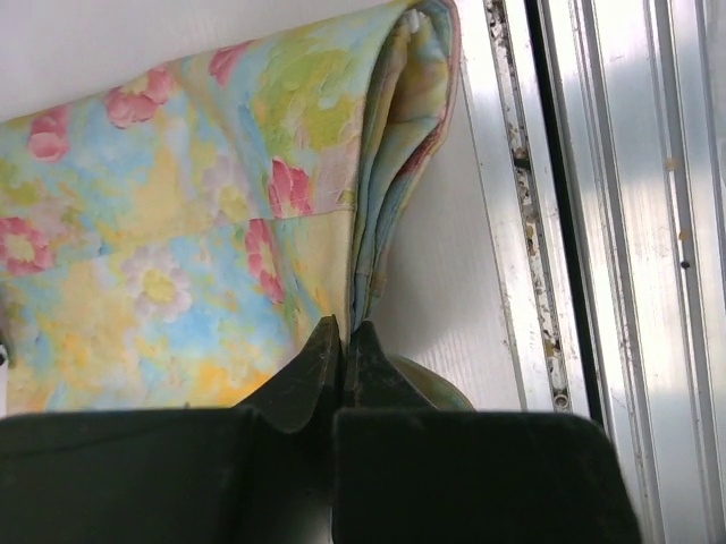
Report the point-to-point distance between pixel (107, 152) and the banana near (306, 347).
I can't answer that: there isn't a banana in the photo.

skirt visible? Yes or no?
Yes.

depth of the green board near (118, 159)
I'd need a view that shows the green board, and this one doesn't.

